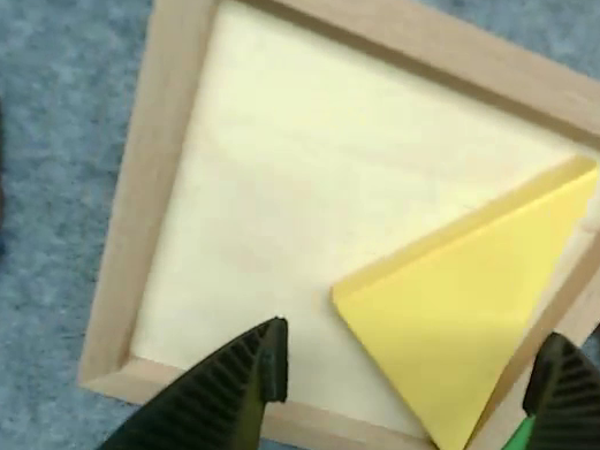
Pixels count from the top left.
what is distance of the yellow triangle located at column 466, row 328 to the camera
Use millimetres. 131 millimetres
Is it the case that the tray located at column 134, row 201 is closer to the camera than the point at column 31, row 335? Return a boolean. true
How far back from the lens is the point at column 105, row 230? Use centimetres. 13.3 centimetres
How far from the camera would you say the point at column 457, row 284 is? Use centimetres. 12.5 centimetres
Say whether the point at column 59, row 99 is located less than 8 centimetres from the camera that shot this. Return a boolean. false
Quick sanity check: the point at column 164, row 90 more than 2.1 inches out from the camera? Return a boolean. true
